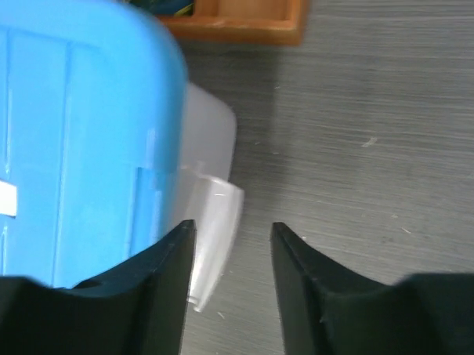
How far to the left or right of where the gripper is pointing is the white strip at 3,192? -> Left 0.142 m
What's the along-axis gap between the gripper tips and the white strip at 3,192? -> 0.038 m
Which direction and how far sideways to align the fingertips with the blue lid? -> Left 0.073 m
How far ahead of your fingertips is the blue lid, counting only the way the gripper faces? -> 0.063 m
